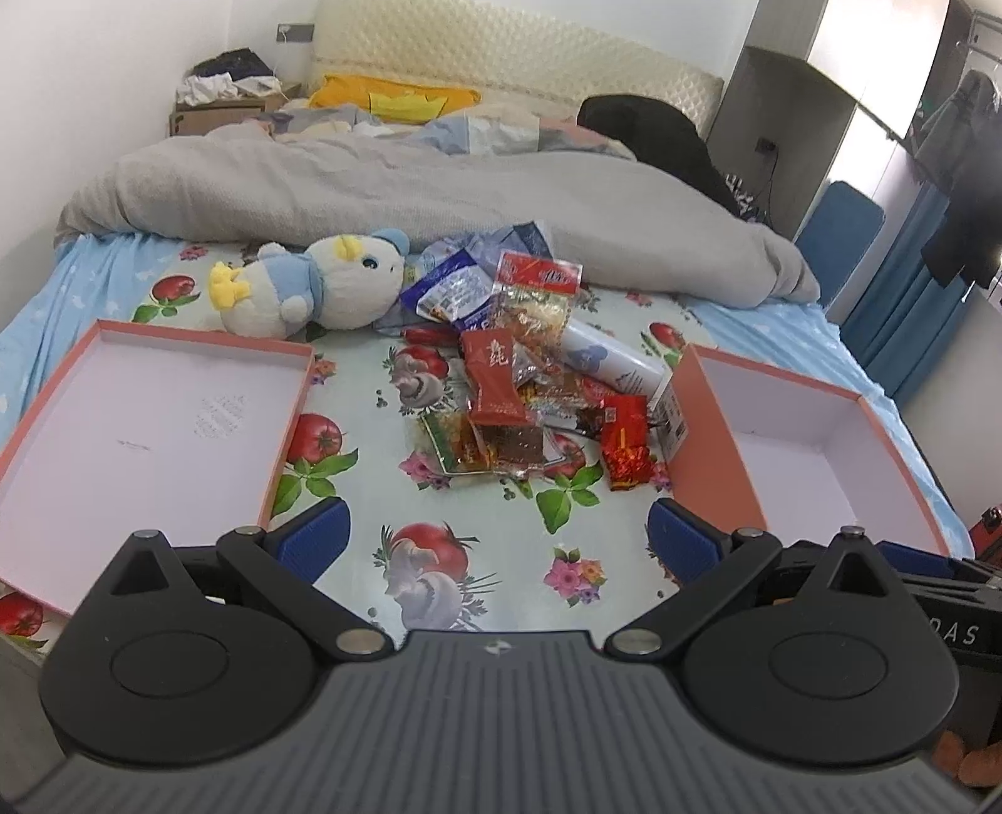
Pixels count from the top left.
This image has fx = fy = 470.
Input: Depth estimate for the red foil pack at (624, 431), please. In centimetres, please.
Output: Approximately 49.4 cm.
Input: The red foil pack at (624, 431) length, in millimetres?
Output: I make the red foil pack at (624, 431) about 101 mm.
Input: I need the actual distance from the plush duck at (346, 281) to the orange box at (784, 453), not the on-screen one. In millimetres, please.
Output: About 633 mm apart.
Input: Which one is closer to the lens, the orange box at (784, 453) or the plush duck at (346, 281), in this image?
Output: The plush duck is nearer.
